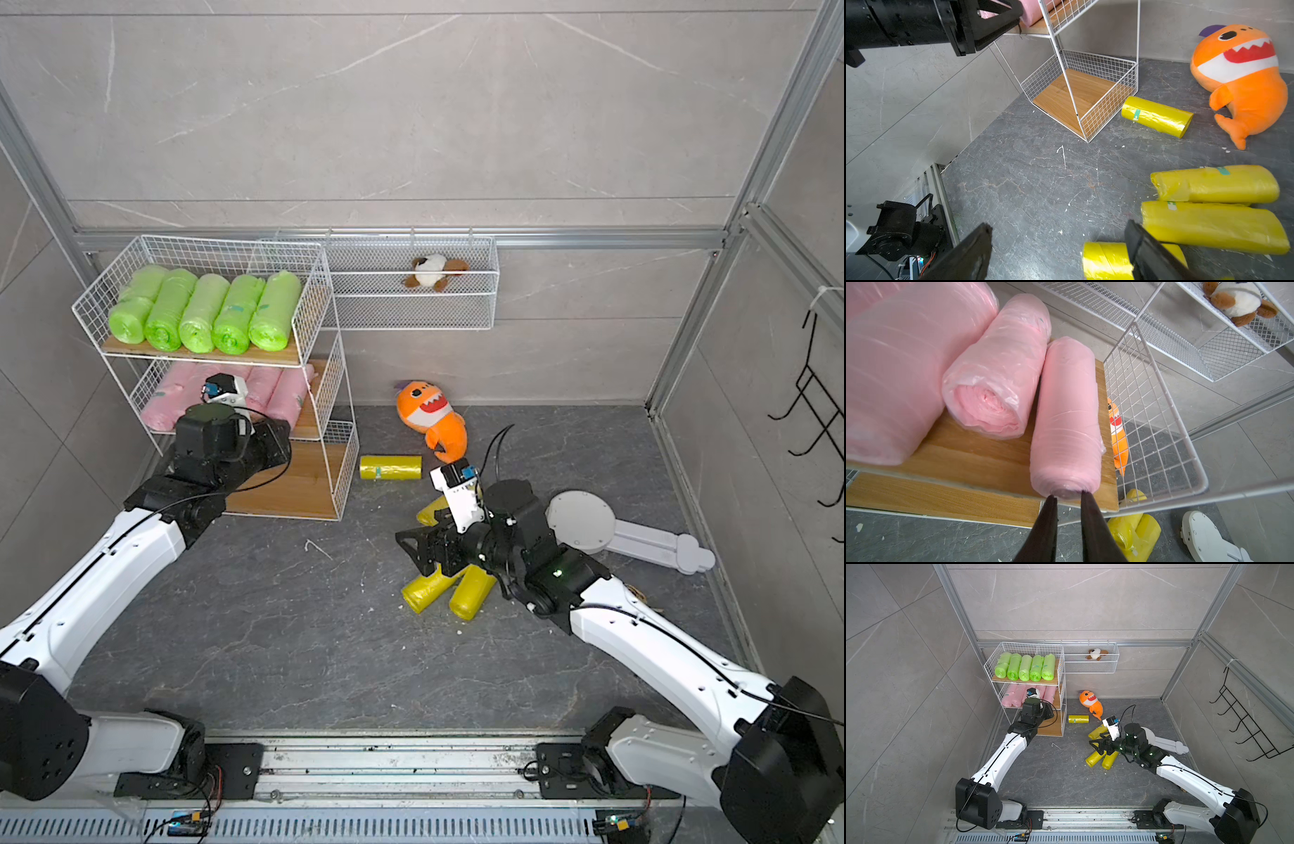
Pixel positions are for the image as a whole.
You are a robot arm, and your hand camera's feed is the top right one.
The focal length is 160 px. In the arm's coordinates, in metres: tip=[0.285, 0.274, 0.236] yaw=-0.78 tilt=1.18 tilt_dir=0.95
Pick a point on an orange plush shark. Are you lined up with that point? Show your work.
Orange plush shark: at (1243, 79)
Where the gripper would land if lowered straight down: (1105, 259)
Error right in the image: about 0.281 m
Error up in the image: about 0.233 m
Image right, in the arm's axes = (cos(yaw), sin(yaw)) = (cos(-0.78), sin(-0.78)) = (0.711, -0.703)
Image up, in the arm's axes = (-sin(yaw), cos(yaw)) = (0.703, 0.711)
Move = error right * image right + error up * image up = 0.281 * (0.711, -0.703) + 0.233 * (0.703, 0.711) = (0.364, -0.032) m
New position = tip + move = (0.285, 0.274) + (0.364, -0.032) = (0.649, 0.242) m
Length of the move = sqrt(0.364^2 + (-0.032)^2) = 0.365 m
Lined up (within 0.02 m)? 0.365 >= 0.02, so no
